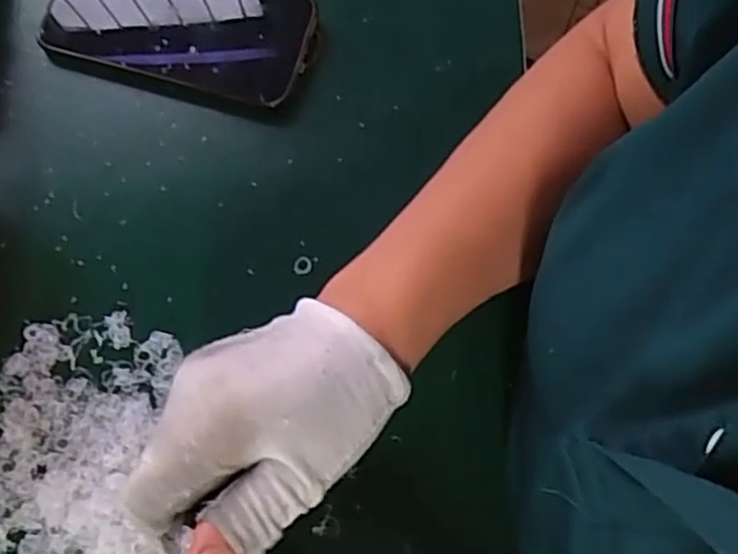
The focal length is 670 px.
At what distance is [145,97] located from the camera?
0.399m

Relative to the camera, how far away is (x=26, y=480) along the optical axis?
0.327 metres

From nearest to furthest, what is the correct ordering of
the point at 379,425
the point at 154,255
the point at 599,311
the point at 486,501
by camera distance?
the point at 599,311
the point at 379,425
the point at 486,501
the point at 154,255

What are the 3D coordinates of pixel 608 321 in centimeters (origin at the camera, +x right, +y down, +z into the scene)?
(7.7, 1.5, 22.2)

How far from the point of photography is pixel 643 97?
301mm

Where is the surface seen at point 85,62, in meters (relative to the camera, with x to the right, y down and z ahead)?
(-0.171, -0.129, 0.404)

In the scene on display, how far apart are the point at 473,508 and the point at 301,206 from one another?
18.8 cm

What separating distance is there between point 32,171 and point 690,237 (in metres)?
0.350

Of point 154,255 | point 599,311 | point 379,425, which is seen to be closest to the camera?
point 599,311

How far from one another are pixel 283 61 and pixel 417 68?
8.2 centimetres

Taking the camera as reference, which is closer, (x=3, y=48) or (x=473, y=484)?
(x=473, y=484)

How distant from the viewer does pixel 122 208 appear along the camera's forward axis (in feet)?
1.255

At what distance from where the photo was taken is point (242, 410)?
23.7 centimetres

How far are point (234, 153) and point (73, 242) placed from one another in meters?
0.105

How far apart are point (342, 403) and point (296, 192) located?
172 mm

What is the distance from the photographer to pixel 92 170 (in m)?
0.389

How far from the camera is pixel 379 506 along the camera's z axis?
0.336m

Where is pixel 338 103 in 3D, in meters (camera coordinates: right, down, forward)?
(-0.019, -0.103, 0.405)

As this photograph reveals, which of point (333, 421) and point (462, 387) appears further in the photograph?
point (462, 387)

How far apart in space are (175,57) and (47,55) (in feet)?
0.274

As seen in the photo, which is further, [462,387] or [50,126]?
[50,126]

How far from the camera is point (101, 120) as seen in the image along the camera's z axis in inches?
15.63

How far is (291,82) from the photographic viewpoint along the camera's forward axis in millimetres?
398
